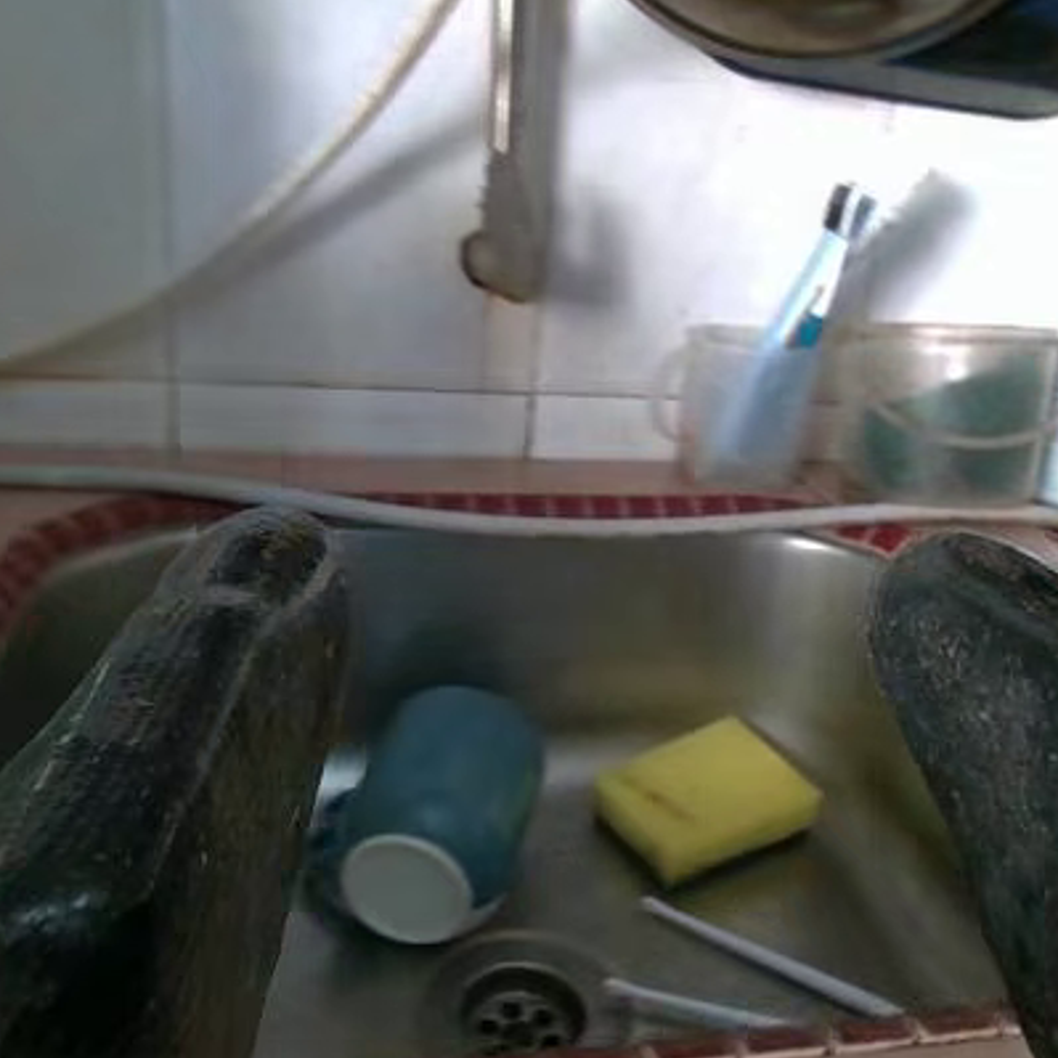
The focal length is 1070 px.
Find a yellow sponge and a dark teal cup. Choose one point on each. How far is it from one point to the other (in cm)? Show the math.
Yellow sponge: at (706, 794), depth ≈ 51.4 cm
Dark teal cup: at (430, 807), depth ≈ 42.8 cm
Difference across the image ≈ 12.6 cm
Depth difference = 51.4 - 42.8 = 8.6 cm
Straight-line distance = sqrt(difference across the image^2 + depth difference^2) = sqrt(12.6^2 + 8.6^2) = 15.3 cm
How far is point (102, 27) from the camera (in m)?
0.49
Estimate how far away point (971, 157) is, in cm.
58.7
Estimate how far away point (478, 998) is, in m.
0.42
